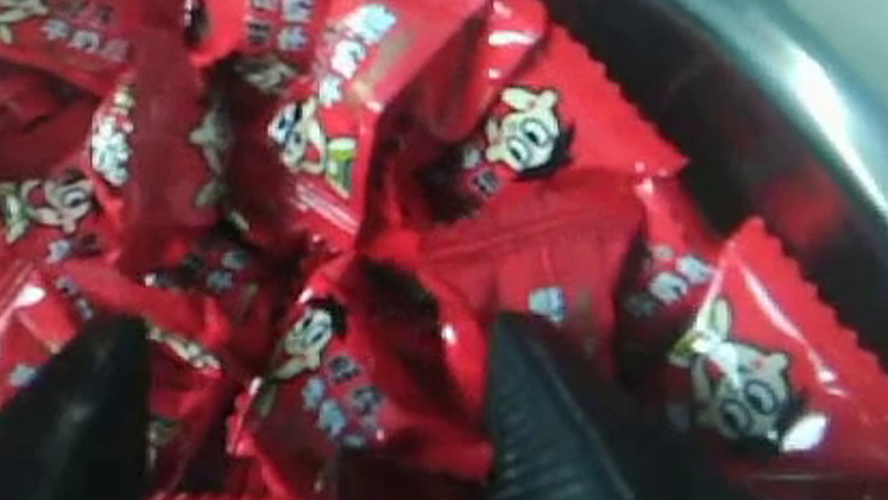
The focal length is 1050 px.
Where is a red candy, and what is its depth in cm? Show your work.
Pixel: (771, 380)
Edge pixels: (716, 449), (852, 333)
Span in the image = sqrt((852 - 716)^2 + (449 - 333)^2) = 179 px
Real span: about 2.1 cm
Distance = focal length * real span / span in the image = 1050 * 2.1 / 179 = 12.3 cm
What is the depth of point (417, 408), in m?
0.126
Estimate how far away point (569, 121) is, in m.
0.126
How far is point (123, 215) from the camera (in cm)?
12.7
